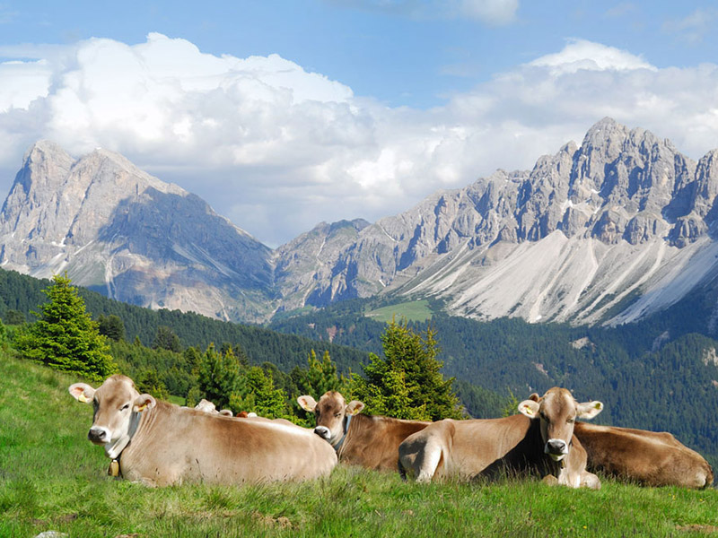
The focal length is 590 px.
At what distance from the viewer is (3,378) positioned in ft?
71.7

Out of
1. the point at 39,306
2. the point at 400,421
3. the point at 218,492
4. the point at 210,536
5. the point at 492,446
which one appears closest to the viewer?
the point at 210,536

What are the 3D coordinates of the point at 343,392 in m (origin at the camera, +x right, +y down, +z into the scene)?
(-1.22, 9.59, 45.75)

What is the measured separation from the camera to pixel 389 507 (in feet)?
27.5

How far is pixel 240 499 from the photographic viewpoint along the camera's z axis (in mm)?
8125

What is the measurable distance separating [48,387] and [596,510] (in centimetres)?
2189

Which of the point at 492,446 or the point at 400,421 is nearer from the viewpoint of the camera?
the point at 492,446

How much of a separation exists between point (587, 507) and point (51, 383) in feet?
74.1

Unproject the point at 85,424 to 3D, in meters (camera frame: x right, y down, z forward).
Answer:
(-9.72, 5.54, 20.95)

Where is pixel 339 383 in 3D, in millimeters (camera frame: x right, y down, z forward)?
(-1638, 9715, 50000)

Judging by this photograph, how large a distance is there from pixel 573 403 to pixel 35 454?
11.8m

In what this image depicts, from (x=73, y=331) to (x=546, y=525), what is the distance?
151 ft

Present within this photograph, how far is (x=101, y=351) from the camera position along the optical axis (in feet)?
159

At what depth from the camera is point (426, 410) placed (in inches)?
1601

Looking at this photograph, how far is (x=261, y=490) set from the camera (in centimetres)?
863

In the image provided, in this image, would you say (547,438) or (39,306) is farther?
(39,306)

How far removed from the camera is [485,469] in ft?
41.3

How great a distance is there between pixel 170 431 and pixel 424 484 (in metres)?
4.79

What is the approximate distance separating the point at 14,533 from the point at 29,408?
16.1 m

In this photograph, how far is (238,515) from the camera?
282 inches

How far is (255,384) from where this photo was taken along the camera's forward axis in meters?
74.1

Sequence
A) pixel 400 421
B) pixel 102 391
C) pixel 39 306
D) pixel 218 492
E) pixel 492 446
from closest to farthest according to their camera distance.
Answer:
pixel 218 492 < pixel 102 391 < pixel 492 446 < pixel 400 421 < pixel 39 306

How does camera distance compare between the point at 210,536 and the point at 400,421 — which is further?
the point at 400,421
